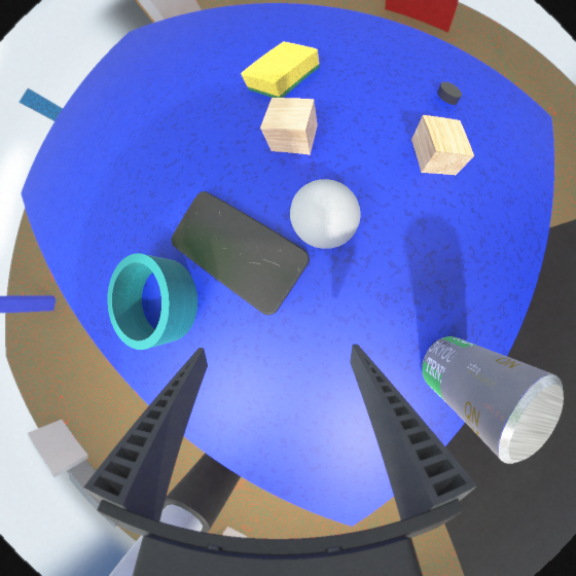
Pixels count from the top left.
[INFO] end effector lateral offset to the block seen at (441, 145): Right: 143 mm.
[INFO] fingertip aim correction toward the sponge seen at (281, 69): Right: 2 mm; up: 266 mm.
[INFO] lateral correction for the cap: Right.
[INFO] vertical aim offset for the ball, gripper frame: Up: 88 mm.
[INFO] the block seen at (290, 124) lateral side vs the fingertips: Right.
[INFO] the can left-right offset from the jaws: Right: 114 mm.
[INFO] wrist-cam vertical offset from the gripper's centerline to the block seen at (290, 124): Up: 171 mm.
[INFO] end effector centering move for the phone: Left: 36 mm; up: 52 mm.
